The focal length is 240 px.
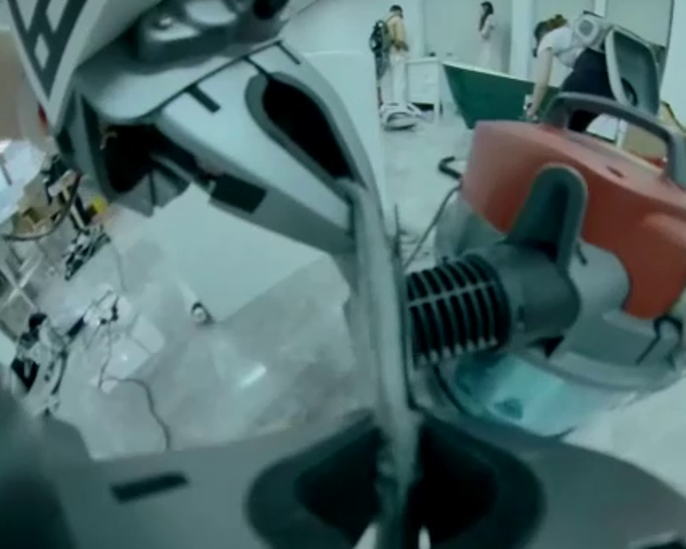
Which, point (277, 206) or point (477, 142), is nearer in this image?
point (277, 206)

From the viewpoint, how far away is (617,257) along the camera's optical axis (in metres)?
0.08

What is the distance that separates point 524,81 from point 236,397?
8.816 ft

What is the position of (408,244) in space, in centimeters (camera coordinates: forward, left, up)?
(75.1, -20.9, 9.8)

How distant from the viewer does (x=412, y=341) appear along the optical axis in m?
0.10

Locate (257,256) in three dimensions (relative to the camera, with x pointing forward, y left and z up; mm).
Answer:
(697, 243, 53)

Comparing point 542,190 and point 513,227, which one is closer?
point 542,190

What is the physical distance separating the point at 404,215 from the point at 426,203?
0.472 ft

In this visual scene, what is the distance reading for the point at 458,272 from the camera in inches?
3.95

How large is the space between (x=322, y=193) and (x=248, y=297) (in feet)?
2.29

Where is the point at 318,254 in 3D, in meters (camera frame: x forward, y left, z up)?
(0.829, 0.082, 0.068)

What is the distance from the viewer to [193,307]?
696 millimetres

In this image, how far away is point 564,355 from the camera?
0.10m

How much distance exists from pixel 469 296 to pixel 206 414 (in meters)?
0.63

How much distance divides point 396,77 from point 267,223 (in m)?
3.74

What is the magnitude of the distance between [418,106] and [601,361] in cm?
445.9

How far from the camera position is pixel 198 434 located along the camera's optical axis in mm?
464

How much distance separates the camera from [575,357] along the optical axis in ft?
0.33

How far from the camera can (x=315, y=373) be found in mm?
514

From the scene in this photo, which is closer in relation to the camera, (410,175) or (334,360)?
(334,360)

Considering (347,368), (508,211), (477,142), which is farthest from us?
(347,368)

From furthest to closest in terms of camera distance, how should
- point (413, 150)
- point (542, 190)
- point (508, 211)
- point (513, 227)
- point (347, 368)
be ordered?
point (413, 150) → point (347, 368) → point (508, 211) → point (513, 227) → point (542, 190)

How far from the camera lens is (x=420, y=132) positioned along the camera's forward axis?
6.920ft
